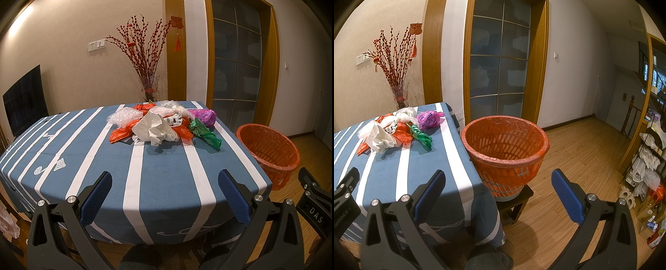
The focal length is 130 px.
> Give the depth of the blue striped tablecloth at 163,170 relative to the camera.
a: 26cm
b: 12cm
a
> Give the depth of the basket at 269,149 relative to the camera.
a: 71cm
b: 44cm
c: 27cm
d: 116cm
b
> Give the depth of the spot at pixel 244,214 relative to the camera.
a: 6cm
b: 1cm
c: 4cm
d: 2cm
a
